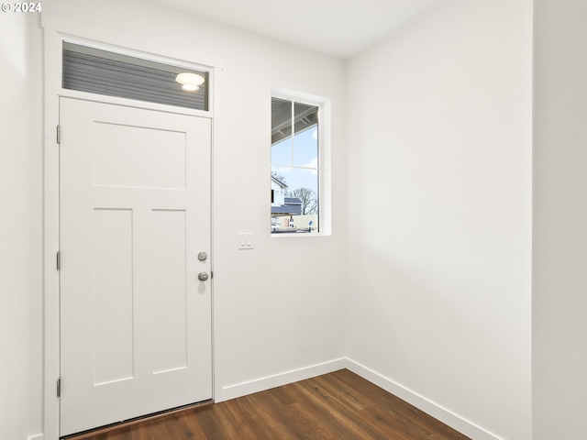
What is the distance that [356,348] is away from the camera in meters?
2.97

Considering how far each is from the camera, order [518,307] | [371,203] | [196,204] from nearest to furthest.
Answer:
1. [518,307]
2. [196,204]
3. [371,203]

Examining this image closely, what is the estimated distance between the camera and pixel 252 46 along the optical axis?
103 inches

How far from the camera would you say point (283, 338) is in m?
2.74

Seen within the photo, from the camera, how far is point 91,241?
6.84 ft

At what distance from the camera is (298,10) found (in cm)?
234

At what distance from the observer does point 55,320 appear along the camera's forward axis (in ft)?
6.49

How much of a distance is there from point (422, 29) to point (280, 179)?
1.51 m

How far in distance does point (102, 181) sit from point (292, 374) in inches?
79.7

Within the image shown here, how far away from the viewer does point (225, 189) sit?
250 cm

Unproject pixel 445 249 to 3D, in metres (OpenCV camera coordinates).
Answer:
(1.01, 0.20, 2.24)

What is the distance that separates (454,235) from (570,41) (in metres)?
1.63

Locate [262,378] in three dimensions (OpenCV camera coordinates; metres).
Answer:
(-0.24, 1.24, 2.64)

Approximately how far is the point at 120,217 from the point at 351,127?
2.03 metres

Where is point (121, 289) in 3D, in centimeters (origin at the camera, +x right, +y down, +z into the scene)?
(-111, 45, 217)

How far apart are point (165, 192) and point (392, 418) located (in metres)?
2.16

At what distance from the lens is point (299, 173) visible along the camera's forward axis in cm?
298

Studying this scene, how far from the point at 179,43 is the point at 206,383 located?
2.41m

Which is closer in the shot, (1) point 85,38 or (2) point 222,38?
(1) point 85,38

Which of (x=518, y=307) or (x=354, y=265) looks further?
(x=354, y=265)

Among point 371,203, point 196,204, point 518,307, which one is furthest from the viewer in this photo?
point 371,203

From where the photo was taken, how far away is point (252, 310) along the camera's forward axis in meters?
2.60

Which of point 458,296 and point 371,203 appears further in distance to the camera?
point 371,203
